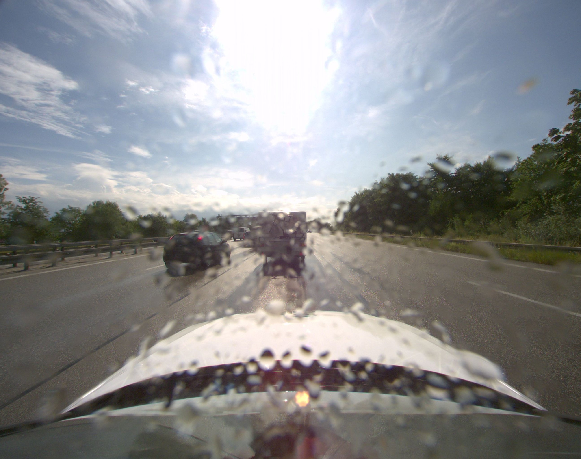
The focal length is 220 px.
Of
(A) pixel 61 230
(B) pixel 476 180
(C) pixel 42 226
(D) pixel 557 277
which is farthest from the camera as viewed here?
(A) pixel 61 230

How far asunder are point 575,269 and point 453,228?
12.8 m

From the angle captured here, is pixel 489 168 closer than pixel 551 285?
No

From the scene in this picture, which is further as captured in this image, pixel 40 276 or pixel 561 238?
pixel 561 238

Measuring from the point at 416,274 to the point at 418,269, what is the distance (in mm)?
989

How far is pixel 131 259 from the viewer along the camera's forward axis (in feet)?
40.0

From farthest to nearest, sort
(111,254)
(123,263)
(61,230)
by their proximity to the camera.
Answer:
(61,230)
(111,254)
(123,263)

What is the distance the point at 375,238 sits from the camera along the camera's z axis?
28.4m

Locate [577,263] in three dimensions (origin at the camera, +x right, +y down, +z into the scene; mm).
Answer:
(10286, 1267, 7910)

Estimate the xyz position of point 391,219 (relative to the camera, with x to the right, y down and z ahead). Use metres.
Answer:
(14.38, -1.29, 32.30)

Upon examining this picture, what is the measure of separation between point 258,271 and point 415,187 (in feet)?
88.4

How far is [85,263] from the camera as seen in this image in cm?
1106

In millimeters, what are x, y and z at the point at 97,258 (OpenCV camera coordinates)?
(-11874, 1823, 13074)

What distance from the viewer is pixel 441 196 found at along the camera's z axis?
73.0ft

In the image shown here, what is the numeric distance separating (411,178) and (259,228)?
25.1 m

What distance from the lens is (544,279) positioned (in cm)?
624

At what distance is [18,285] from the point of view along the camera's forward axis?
6357mm

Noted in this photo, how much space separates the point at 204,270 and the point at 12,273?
24.3ft

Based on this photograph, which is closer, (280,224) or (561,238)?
(280,224)

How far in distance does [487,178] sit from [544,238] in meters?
14.9

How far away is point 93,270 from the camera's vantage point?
870 centimetres

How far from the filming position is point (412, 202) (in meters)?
27.9

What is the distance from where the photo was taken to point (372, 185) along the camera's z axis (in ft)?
119
